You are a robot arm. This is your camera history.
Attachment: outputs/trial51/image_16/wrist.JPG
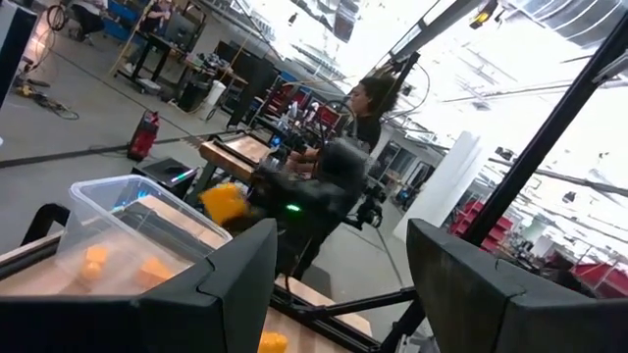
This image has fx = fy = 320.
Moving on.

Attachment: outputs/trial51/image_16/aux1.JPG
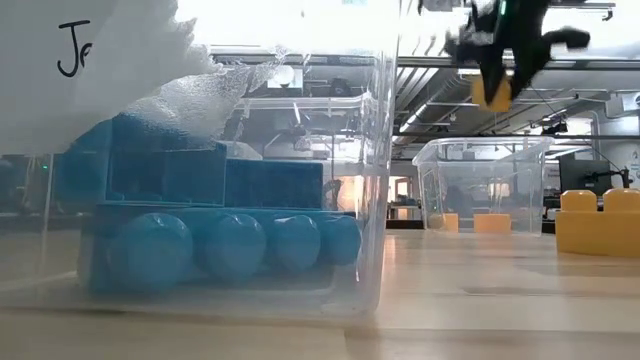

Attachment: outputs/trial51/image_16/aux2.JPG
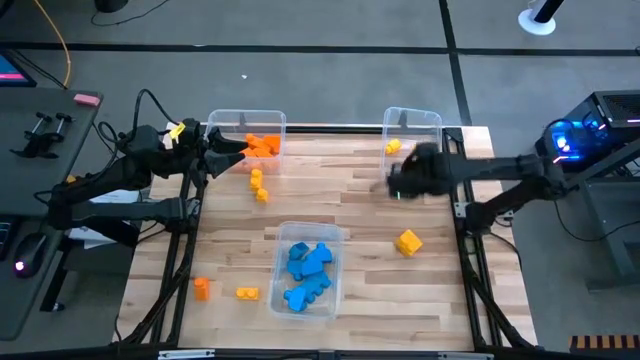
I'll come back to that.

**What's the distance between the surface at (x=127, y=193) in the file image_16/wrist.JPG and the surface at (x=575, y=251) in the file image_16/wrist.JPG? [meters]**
Around 5.28m

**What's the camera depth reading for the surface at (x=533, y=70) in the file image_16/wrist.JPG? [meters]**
Around 3.46m

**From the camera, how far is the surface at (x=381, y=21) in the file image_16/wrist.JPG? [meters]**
Around 4.69m

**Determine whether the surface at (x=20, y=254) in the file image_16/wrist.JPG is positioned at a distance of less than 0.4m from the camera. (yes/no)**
No

